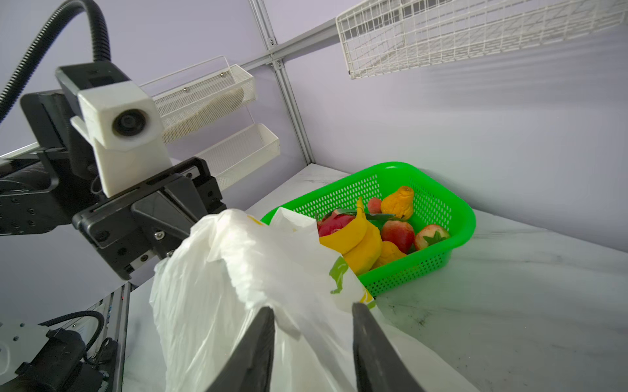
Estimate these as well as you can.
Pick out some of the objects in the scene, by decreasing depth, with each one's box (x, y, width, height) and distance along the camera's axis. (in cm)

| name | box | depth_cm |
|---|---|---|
| white wire basket | [141, 56, 115, 88] | 60.8 |
| white metal shelf | [142, 56, 138, 134] | 60.8 |
| green plastic basket | [281, 162, 195, 135] | 41.1 |
| red peach | [381, 220, 33, 34] | 40.8 |
| red peach | [414, 224, 36, 27] | 36.7 |
| yellow banana | [319, 197, 48, 57] | 34.5 |

